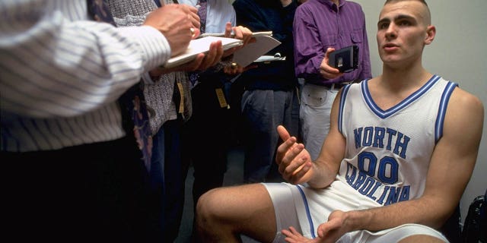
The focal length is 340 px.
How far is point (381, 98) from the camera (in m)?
1.448
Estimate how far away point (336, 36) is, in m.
2.004
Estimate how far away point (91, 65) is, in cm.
71.1
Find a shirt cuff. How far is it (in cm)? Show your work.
Pixel: (149, 45)
Opposite edges: (132, 26), (165, 61)
Apparent span = sqrt((165 - 132)^2 + (61 - 26)^2) = 48 px
Actual span: about 11.6 cm
Depth = focal length * actual span / apparent span = 340 * 11.6 / 48 = 82.2 cm
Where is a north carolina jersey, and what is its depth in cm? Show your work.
Pixel: (390, 140)
Opposite edges: (358, 192), (434, 75)
Apparent span = sqrt((434 - 358)^2 + (192 - 75)^2) = 140 px
Actual span: about 55.9 cm
Depth = focal length * actual span / apparent span = 340 * 55.9 / 140 = 135.8 cm
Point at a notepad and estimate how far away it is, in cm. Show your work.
Pixel: (200, 48)
Opposite edges: (161, 66), (240, 39)
Apparent span = sqrt((240 - 161)^2 + (66 - 39)^2) = 83 px
Actual span: about 25.9 cm
Depth = focal length * actual span / apparent span = 340 * 25.9 / 83 = 106.1 cm
